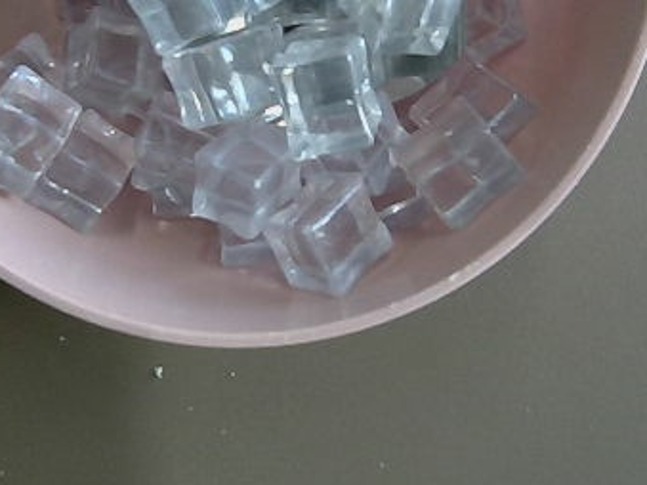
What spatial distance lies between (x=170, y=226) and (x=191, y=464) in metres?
0.10

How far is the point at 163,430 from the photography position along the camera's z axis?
31.0cm

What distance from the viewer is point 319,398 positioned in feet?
1.02

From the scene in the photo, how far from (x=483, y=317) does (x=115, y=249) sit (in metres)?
0.14

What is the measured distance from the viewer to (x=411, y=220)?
0.24 m

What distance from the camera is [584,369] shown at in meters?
0.32

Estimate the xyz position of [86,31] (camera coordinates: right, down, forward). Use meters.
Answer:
(-0.066, -0.059, 0.241)

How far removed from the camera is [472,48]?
258mm

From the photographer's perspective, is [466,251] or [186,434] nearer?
[466,251]

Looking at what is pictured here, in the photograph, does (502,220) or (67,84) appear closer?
(502,220)

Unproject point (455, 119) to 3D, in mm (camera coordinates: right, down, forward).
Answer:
(34, -32, 232)

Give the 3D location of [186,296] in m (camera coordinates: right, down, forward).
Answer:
(-0.036, 0.014, 0.230)

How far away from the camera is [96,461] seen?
309mm

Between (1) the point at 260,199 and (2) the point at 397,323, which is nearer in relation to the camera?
(1) the point at 260,199

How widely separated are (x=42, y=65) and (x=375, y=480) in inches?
7.11

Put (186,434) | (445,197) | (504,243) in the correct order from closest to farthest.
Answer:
1. (504,243)
2. (445,197)
3. (186,434)

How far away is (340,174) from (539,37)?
0.08 meters

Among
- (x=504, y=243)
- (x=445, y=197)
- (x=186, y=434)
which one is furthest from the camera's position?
(x=186, y=434)

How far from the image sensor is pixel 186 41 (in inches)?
8.36

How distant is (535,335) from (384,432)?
63 millimetres

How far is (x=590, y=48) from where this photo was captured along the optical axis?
0.23m

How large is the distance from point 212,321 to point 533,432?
15.3 cm

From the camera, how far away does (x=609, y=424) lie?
321mm
